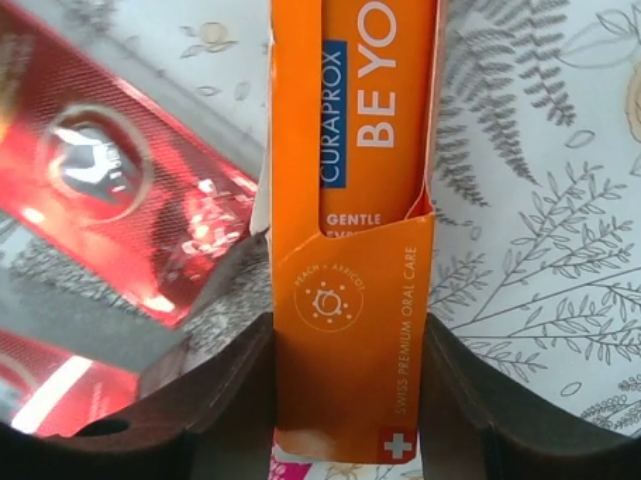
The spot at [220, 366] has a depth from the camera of 4 inches.
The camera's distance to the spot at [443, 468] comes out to 4 inches.
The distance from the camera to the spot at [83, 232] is 7 inches.
